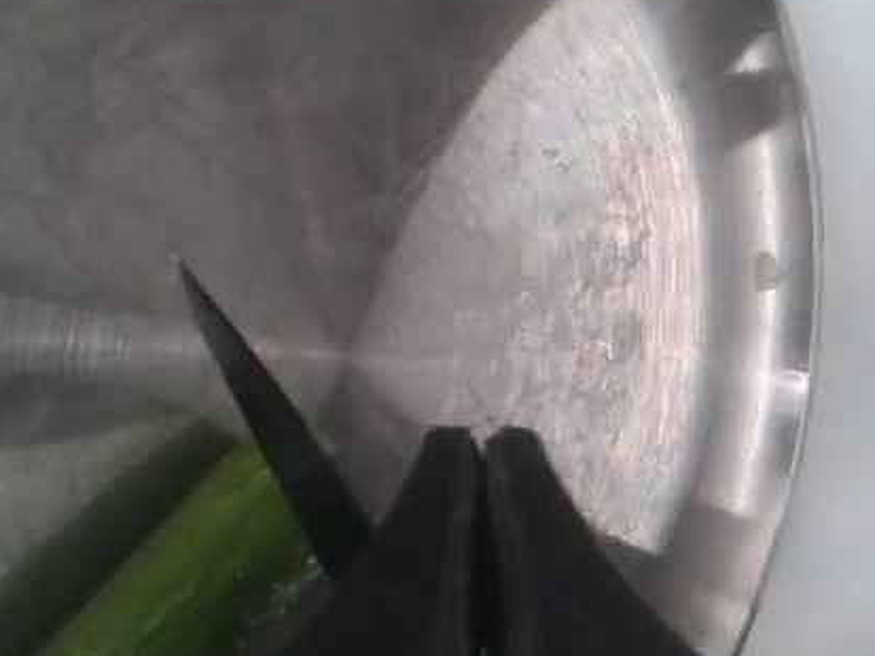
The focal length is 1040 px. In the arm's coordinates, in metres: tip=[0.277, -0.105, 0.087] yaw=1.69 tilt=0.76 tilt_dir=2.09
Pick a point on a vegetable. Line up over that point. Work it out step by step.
Vegetable: at (155, 616)
Where the gripper would land: (197, 393)
Offset right in the picture ≈ -0.015 m
Offset up in the picture ≈ -0.026 m
Picture right, in the arm's axes = (cos(yaw), sin(yaw)) = (cos(1.69), sin(1.69)) = (-0.119, 0.993)
Picture up, in the arm's axes = (-sin(yaw), cos(yaw)) = (-0.993, -0.119)
Move = offset right * picture right + offset up * picture up = -0.015 * (-0.119, 0.993) + (-0.026) * (-0.993, -0.119) = (0.028, -0.012) m
Target = tip + move = (0.277, -0.105) + (0.028, -0.012) = (0.305, -0.117) m
Distance to move = sqrt(0.028^2 + (-0.012)^2) = 0.030 m
Already lined up (within 0.02 m)? 0.030 >= 0.02, so no
